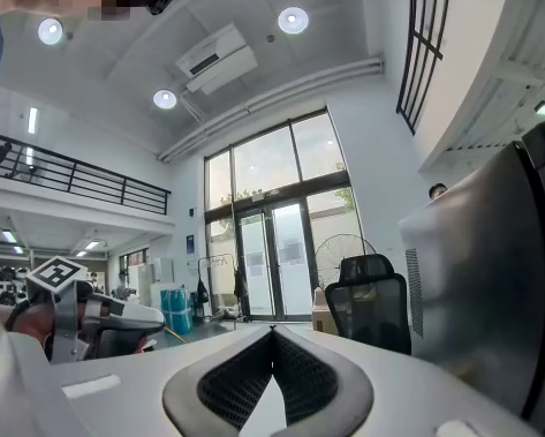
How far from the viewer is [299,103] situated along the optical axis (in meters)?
3.55

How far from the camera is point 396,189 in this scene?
2.42 m

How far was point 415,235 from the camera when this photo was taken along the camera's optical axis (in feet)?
0.95

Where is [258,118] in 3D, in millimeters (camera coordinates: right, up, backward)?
(-319, 2369, -3897)

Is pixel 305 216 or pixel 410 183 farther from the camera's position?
pixel 305 216

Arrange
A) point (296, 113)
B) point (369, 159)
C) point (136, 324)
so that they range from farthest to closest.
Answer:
1. point (296, 113)
2. point (369, 159)
3. point (136, 324)

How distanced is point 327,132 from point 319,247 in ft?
7.91

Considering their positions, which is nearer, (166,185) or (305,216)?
(305,216)

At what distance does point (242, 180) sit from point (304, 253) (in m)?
2.25

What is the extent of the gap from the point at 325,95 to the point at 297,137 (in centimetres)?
112.2

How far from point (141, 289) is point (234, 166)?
4.21m

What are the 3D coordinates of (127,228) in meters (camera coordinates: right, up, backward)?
(-3.577, -0.154, -3.577)

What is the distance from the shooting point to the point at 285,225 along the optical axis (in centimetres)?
349.0

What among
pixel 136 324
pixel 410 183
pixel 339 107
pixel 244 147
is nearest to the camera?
pixel 136 324

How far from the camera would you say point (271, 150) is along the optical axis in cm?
398.0

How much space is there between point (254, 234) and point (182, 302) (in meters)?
2.06

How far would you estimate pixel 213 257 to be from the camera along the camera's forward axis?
393.3 centimetres

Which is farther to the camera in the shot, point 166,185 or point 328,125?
point 166,185

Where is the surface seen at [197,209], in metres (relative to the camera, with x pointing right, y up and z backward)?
(-1.850, 0.256, -4.149)

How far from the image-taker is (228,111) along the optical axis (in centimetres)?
378.9

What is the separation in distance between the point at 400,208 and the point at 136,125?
6.27 metres

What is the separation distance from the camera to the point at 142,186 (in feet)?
13.15

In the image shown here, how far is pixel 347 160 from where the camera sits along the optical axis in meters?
2.91
